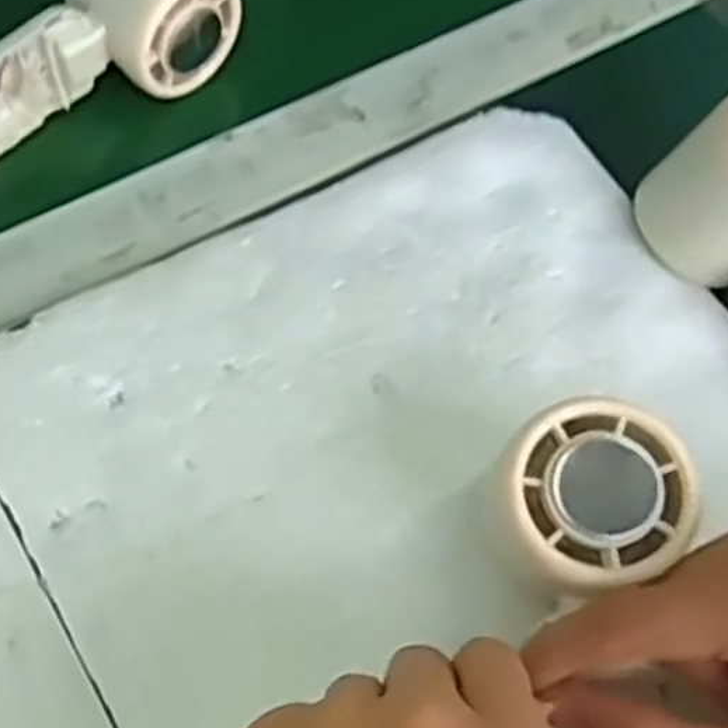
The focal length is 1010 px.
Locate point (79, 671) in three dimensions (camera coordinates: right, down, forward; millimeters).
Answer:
(-90, 98, 305)

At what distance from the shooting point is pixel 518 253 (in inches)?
16.13

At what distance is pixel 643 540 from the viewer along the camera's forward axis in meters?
0.299

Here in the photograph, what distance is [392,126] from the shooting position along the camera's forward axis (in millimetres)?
450

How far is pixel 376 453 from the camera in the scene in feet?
1.170

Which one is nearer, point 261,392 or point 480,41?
point 261,392

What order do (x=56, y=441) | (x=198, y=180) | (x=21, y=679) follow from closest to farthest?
1. (x=21, y=679)
2. (x=56, y=441)
3. (x=198, y=180)

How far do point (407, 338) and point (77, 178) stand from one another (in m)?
0.171

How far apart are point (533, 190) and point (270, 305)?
0.121m

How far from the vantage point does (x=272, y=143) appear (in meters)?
0.428

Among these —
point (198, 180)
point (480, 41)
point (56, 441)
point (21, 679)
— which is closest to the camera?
point (21, 679)

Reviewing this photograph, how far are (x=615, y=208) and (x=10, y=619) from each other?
0.278 m

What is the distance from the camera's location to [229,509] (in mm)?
336

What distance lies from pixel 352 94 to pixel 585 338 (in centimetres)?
15.0

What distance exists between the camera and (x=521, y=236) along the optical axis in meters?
0.413

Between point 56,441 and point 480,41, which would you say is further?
point 480,41

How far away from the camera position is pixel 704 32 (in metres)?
0.492

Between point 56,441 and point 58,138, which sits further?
point 58,138

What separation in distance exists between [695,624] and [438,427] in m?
0.120

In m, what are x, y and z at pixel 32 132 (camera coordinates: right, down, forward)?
(-0.142, -0.099, 0.425)

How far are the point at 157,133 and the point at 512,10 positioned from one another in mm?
169

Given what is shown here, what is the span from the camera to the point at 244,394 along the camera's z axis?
36.1cm

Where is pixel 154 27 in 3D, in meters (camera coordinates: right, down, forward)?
(-0.085, -0.134, 0.408)
